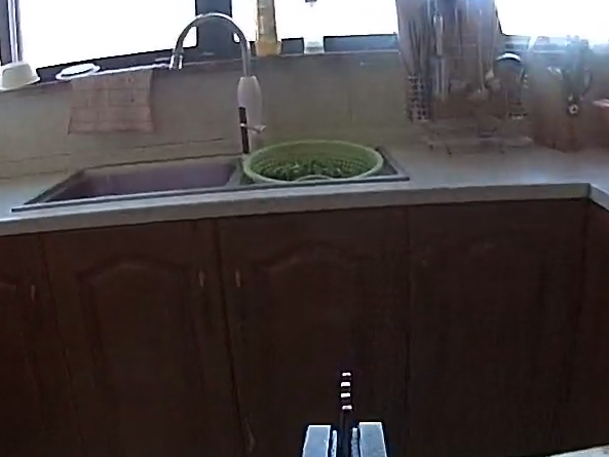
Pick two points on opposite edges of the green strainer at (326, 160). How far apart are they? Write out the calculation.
True size ≈ 30.7 cm
Edge pixels: (243, 164), (383, 158)
Size in the image = √((383 − 243)² + (164 − 158)²) = 140 px
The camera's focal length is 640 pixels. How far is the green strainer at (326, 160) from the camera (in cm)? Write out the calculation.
Depth = focal length × true size ÷ size in the image = 640 × 30.7 ÷ 140 = 140.3 cm
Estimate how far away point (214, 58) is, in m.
1.624
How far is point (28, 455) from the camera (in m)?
1.313
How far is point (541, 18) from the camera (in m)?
1.735
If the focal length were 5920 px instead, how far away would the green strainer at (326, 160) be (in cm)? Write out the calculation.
Depth = focal length × true size ÷ size in the image = 5920 × 30.7 ÷ 140 = 1298.2 cm
